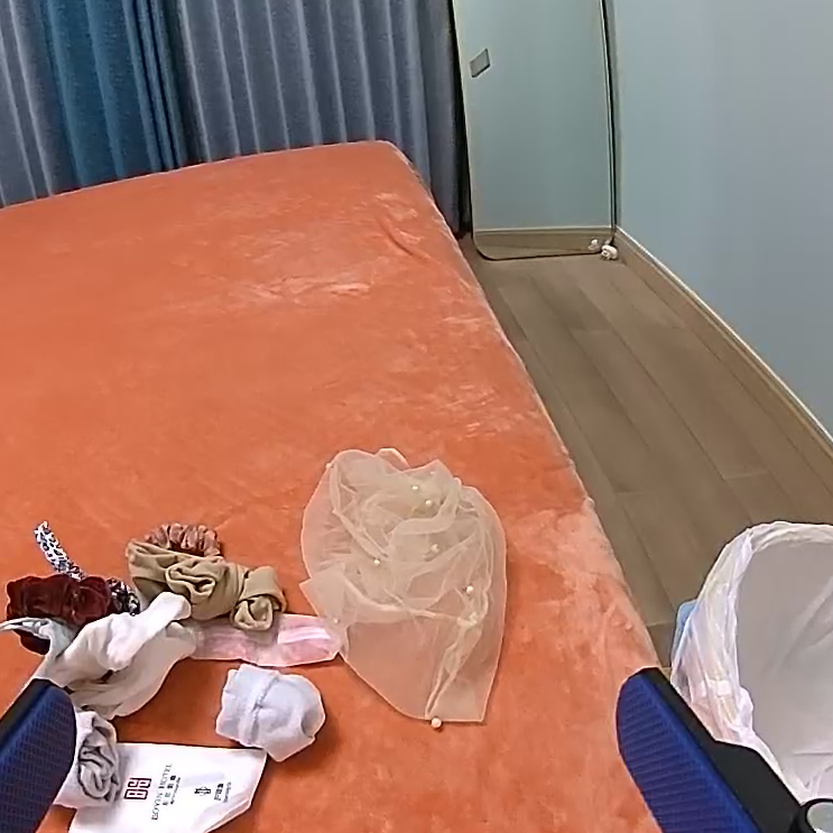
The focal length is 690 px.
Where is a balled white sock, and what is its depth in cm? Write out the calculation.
Position in the image: (272, 705)
Edge pixels: (220, 701), (322, 727)
Span in pixels = sqrt((322 - 220)^2 + (727 - 701)^2) = 105 px
Actual span ≈ 5.8 cm
Depth = focal length * actual span / span in pixels = 690 * 5.8 / 105 = 38.1 cm
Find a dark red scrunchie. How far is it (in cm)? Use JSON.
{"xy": [48, 599], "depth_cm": 38.1}
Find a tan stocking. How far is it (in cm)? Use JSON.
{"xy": [205, 582], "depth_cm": 43.8}
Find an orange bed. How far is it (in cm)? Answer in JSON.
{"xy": [116, 380], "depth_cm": 74.4}
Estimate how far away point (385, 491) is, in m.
0.48
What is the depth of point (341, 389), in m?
0.67
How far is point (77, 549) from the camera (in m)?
0.54
